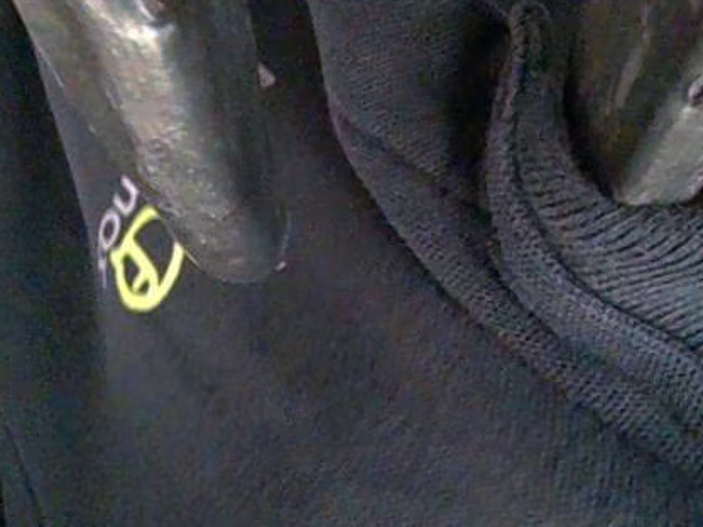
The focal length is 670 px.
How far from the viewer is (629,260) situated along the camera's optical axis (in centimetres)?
7.4

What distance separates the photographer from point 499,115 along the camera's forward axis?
0.08 meters

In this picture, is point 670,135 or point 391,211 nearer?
point 670,135

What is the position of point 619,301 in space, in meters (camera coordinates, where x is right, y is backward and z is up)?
(0.032, -0.079, -0.005)

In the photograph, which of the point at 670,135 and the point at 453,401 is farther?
the point at 453,401

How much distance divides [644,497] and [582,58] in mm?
56

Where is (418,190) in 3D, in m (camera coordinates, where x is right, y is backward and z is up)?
(0.009, -0.090, 0.010)

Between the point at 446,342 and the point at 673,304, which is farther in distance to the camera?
the point at 446,342

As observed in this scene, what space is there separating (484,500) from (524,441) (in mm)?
10

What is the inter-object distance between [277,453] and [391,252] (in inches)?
1.70

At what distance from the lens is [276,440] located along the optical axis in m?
0.11

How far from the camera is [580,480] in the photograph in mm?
88

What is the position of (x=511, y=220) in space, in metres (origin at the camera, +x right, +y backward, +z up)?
(0.021, -0.086, 0.005)

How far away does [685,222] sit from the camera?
69 millimetres

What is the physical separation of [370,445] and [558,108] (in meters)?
0.06

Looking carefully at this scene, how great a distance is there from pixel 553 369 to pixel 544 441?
0.037ft

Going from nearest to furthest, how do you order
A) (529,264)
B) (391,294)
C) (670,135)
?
1. (670,135)
2. (529,264)
3. (391,294)

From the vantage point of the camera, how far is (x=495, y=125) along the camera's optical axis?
86mm

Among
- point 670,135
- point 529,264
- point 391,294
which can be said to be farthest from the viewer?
point 391,294

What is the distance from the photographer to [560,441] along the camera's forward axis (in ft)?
0.30

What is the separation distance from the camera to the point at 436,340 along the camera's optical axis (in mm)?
106

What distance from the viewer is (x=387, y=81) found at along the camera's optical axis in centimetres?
9.5
